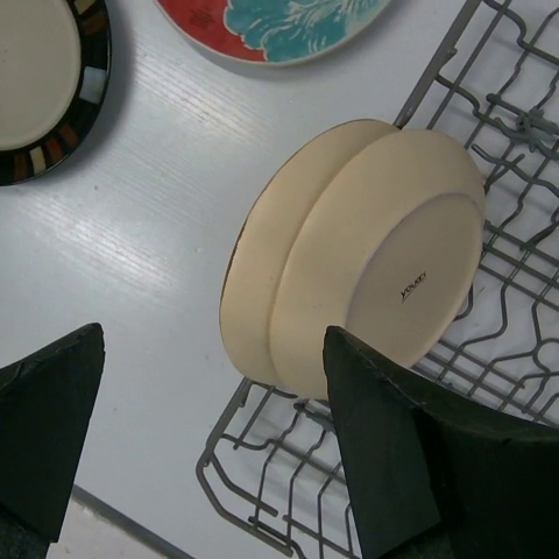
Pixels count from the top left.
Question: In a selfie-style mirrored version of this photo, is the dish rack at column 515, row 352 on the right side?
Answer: no

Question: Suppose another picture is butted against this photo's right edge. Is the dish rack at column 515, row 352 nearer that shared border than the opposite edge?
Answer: yes

